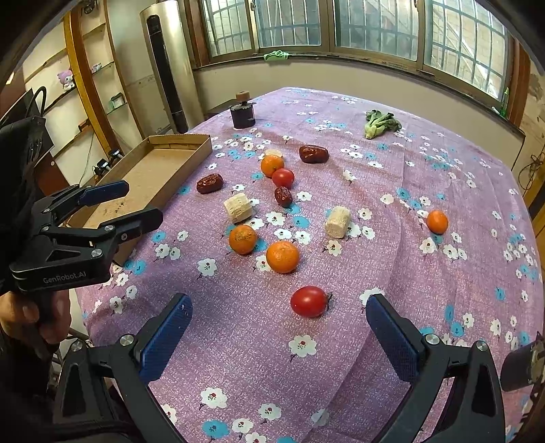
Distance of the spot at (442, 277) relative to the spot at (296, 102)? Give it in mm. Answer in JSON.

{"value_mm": 624}

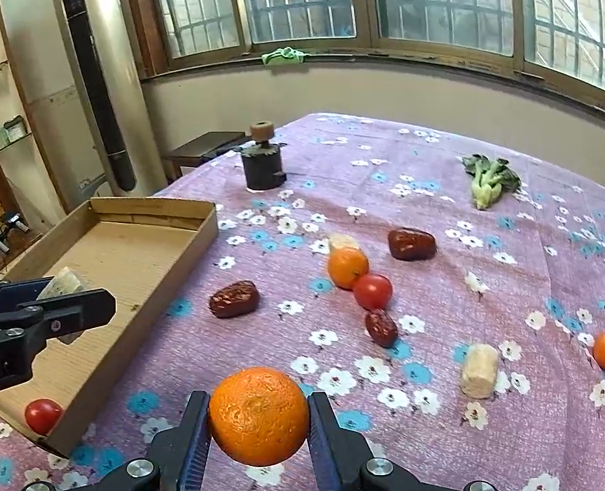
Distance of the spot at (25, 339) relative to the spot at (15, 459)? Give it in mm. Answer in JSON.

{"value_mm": 190}

